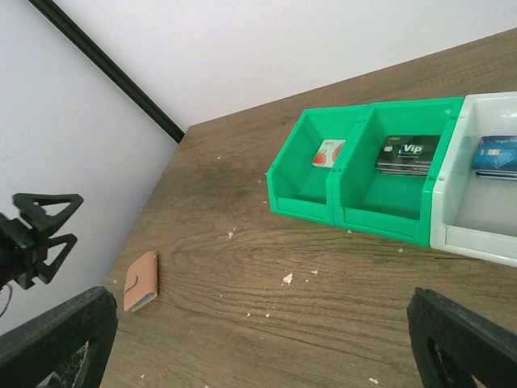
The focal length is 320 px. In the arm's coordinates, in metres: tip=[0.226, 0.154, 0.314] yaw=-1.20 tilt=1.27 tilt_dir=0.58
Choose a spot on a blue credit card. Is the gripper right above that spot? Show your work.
Blue credit card: pixel (496, 153)
Going straight down, the gripper lands: below the picture
Offset right in the picture ≈ 0.153 m
Offset up in the picture ≈ 0.244 m
Picture right, in the arm's axes = (cos(yaw), sin(yaw)) = (cos(-1.20), sin(-1.20)) = (0.362, -0.932)
Picture up, in the arm's axes = (-sin(yaw), cos(yaw)) = (0.932, 0.362)
Move = offset right * picture right + offset up * picture up = 0.153 * (0.362, -0.932) + 0.244 * (0.932, 0.362) = (0.283, -0.054) m
New position = tip + move = (0.226, 0.154) + (0.283, -0.054) = (0.509, 0.100) m
Distance to move = sqrt(0.283^2 + (-0.054)^2) = 0.288 m
Lined up (within 0.02 m)? 0.288 >= 0.02, so no
